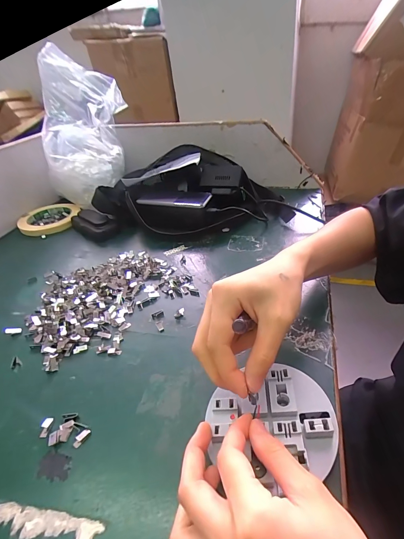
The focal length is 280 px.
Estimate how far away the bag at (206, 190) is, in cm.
52.8
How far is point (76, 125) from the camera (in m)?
0.486
